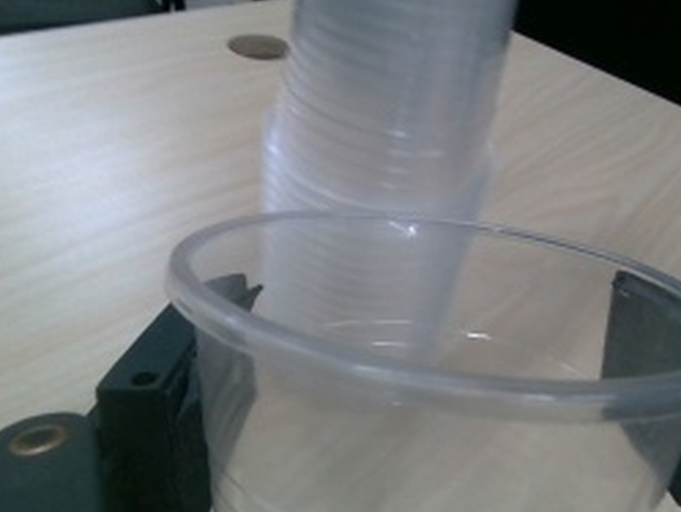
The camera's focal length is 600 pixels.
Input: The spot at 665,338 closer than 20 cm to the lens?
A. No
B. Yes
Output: B. Yes
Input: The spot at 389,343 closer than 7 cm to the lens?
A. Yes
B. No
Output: B. No
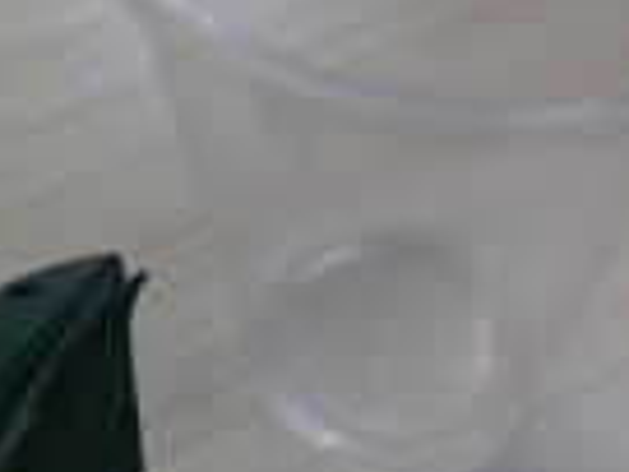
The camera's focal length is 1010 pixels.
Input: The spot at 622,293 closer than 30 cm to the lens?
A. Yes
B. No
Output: A. Yes
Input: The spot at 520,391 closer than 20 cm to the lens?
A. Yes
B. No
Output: A. Yes
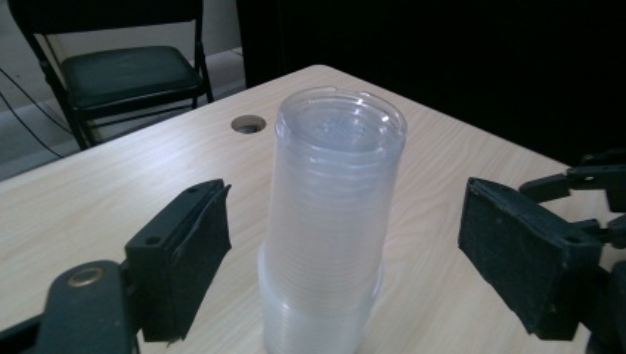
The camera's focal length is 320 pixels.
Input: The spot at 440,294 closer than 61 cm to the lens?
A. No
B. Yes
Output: B. Yes
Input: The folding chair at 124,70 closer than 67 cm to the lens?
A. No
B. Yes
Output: A. No
